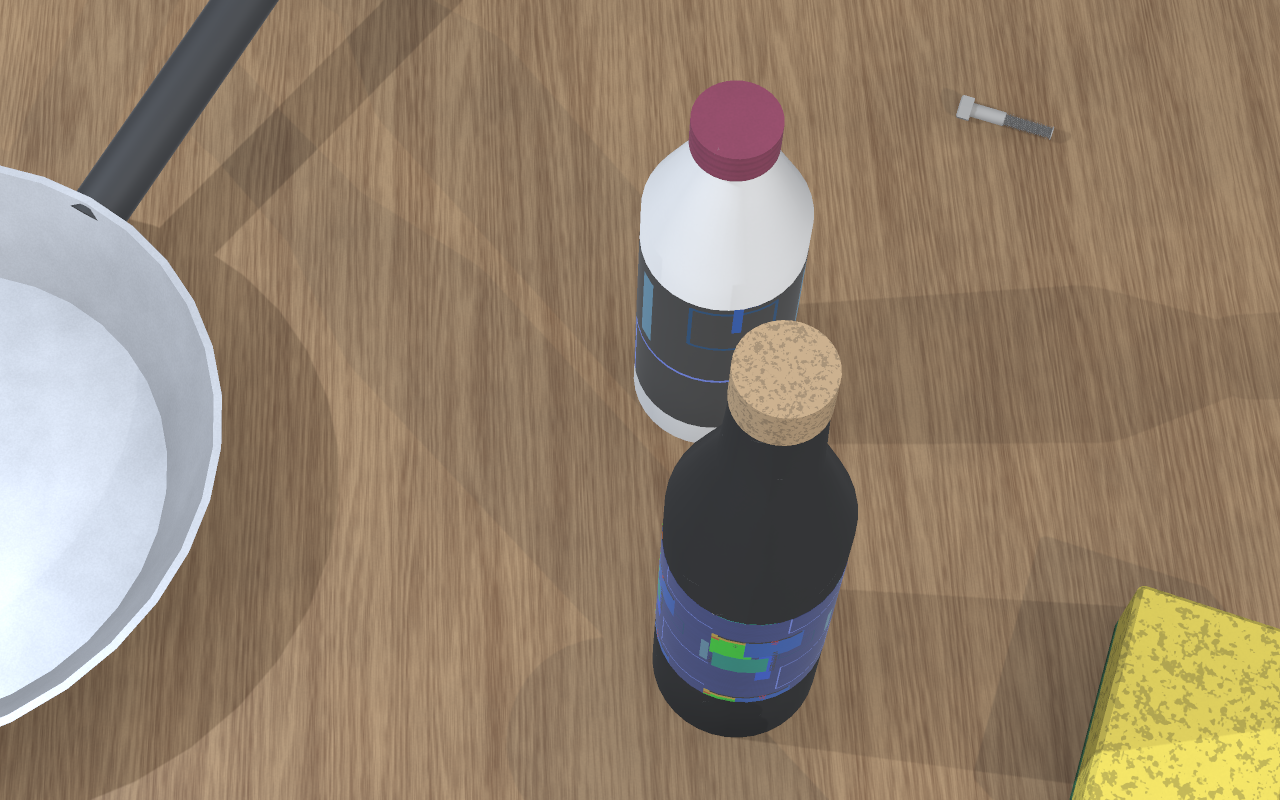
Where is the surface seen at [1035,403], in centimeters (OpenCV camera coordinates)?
(15.5, 0.1, 83.0)

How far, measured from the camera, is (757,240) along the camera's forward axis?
0.699 m

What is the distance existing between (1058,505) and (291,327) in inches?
12.06

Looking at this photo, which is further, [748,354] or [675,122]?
[675,122]

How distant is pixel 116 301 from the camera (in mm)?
822

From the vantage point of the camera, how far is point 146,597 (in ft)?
2.444

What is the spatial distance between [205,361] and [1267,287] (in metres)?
0.421

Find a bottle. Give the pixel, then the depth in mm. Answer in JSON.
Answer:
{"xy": [716, 254], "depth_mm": 701}

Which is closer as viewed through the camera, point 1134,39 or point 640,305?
point 640,305

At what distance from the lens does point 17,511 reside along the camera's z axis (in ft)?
2.612

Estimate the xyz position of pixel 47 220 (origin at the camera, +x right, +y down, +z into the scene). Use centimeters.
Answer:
(-22.9, -6.9, 82.0)

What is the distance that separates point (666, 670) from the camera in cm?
74.7

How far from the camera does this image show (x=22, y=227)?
32.50 inches

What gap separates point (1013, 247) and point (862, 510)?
0.135 metres

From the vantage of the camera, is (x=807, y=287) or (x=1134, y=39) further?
(x=1134, y=39)

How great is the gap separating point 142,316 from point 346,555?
12.3cm

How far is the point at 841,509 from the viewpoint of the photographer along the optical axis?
63.9 cm

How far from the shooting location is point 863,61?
0.902 m
